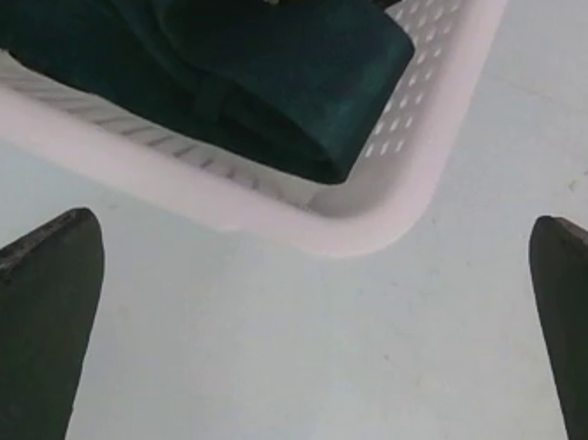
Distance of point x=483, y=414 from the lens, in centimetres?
Its depth is about 38cm.
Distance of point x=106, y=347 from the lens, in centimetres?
Its depth is about 37cm.
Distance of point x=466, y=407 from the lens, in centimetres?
Its depth is about 38cm.
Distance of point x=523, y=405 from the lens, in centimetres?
Its depth is about 39cm.
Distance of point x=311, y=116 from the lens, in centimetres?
Its depth is about 28cm.
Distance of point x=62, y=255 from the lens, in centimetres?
Its depth is about 13cm.
